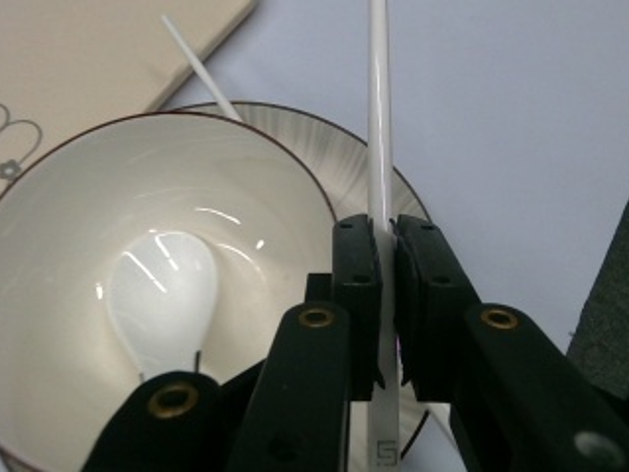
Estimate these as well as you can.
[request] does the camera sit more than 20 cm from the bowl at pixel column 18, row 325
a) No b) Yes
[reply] a) No
